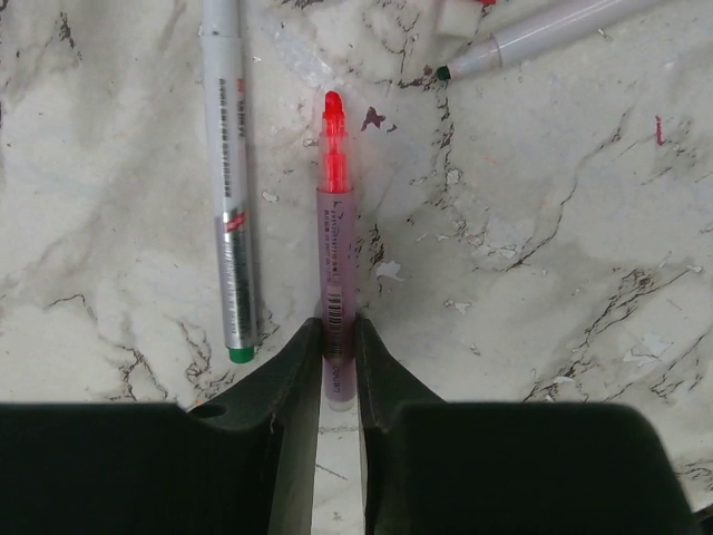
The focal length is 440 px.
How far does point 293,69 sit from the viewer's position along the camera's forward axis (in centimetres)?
11.6

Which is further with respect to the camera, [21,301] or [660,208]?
[21,301]

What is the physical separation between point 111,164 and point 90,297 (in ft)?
0.166

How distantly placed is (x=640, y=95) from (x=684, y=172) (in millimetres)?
27

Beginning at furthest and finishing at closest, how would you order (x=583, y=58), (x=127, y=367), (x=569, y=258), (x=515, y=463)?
(x=127, y=367) > (x=569, y=258) > (x=583, y=58) > (x=515, y=463)

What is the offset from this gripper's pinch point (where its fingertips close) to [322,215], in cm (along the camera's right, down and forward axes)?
(-0.4, -3.5, -2.3)

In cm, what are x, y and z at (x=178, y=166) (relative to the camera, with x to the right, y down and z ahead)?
(-5.4, -3.2, 12.9)

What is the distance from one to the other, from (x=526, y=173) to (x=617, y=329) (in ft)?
0.215

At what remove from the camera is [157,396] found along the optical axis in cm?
17.2

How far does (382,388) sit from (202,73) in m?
0.095

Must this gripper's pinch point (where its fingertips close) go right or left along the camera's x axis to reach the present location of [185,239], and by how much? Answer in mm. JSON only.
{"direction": "left", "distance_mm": 49}

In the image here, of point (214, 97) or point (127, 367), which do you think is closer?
point (214, 97)

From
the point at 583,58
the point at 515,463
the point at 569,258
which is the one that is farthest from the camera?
the point at 569,258

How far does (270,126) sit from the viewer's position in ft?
0.403

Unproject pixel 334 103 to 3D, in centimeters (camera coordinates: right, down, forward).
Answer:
(-0.7, -4.5, 11.5)

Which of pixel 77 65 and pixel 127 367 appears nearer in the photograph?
pixel 77 65

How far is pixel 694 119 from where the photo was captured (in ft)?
0.380

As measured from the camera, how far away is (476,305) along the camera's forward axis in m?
0.145

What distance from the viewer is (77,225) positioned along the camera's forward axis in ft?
0.459

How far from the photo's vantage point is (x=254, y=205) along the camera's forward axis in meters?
0.134

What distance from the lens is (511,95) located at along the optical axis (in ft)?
0.379

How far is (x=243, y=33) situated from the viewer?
11.2cm

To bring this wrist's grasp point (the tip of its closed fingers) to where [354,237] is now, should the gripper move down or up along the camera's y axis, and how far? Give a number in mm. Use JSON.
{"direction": "up", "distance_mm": 29}

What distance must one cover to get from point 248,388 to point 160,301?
8.1cm

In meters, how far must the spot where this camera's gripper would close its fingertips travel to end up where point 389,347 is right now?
0.019

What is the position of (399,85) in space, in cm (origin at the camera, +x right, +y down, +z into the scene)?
(1.0, -5.0, 11.6)

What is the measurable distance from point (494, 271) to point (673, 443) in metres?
0.108
